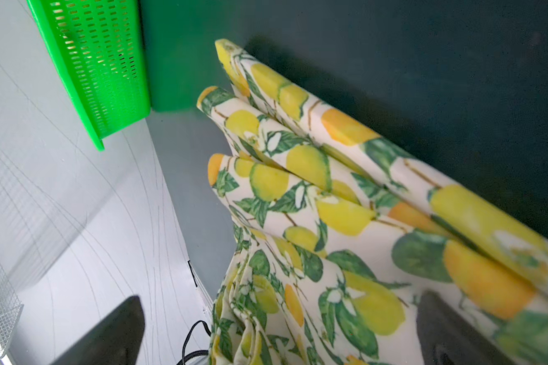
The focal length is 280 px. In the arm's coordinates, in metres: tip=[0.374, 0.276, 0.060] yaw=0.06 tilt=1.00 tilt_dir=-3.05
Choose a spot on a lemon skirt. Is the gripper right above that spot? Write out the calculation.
Lemon skirt: at (345, 212)
Going straight down, the gripper lands at: (340, 268)
Gap right in the image ≈ -0.004 m
Gap up in the image ≈ 0.023 m
Image right, in the arm's axes = (cos(yaw), sin(yaw)) = (cos(0.06), sin(0.06)) = (0.998, 0.060)
Image up, in the arm's axes = (-sin(yaw), cos(yaw)) = (-0.060, 0.998)
Move = gap right × image right + gap up × image up = -0.004 × (0.998, 0.060) + 0.023 × (-0.060, 0.998) = (-0.005, 0.023) m
Target = tip + move = (0.374, 0.276) + (-0.005, 0.023) = (0.369, 0.299) m
Length of the move = √((-0.005)² + 0.023²) = 0.024 m
Lined up (within 0.02 m)? 0.024 ≥ 0.02, so no
